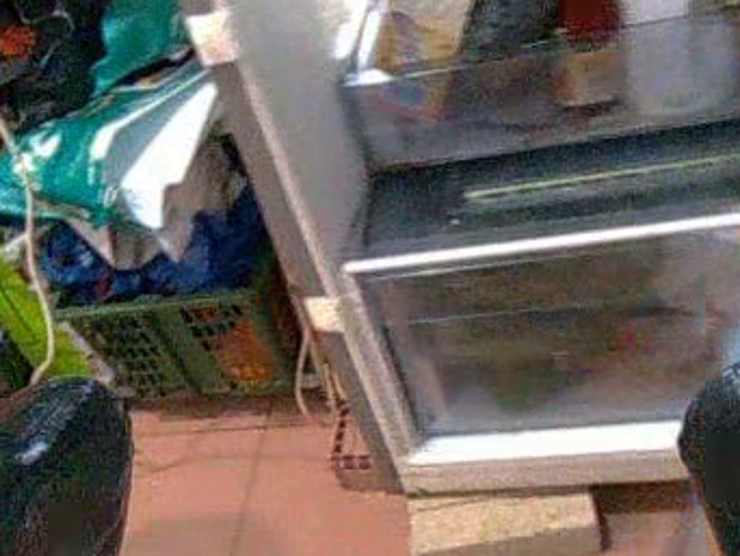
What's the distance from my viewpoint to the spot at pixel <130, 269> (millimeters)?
1026 millimeters
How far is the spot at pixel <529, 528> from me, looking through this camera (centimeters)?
92.0 centimeters
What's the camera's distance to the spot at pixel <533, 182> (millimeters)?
832 millimeters
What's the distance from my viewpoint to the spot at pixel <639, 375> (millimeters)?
853 millimeters
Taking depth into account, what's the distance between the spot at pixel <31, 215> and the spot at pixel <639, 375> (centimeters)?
62.8 centimeters
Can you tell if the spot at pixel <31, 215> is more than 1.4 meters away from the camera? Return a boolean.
false
